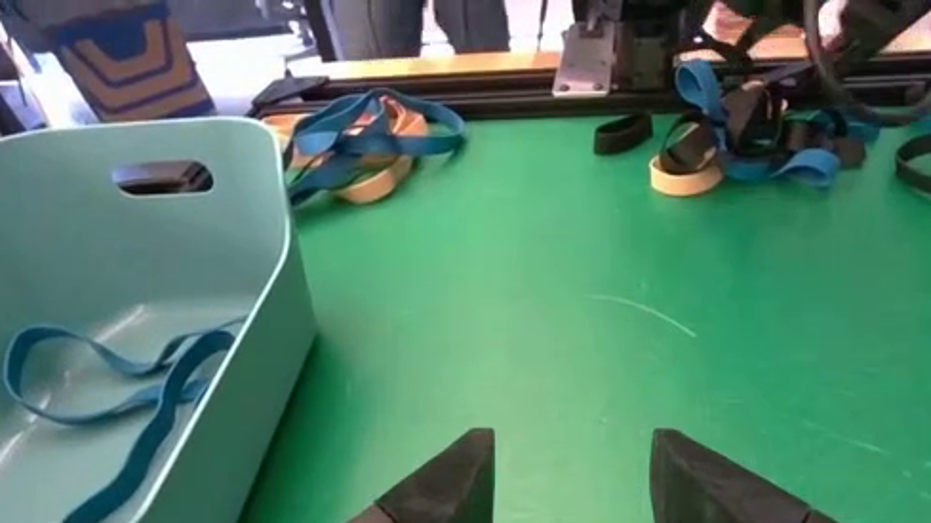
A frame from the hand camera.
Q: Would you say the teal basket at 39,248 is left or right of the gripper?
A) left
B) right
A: A
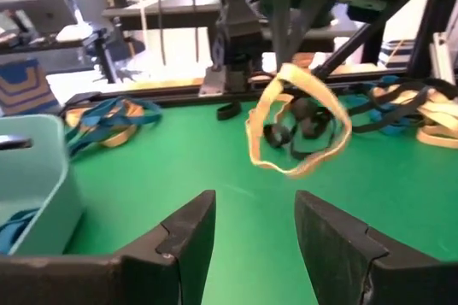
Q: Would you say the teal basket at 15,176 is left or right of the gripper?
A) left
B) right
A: A
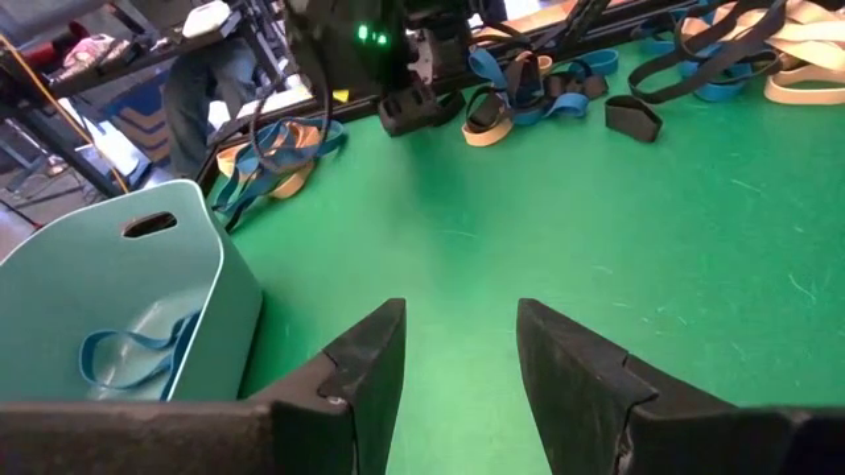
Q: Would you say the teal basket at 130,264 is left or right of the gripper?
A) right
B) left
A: B
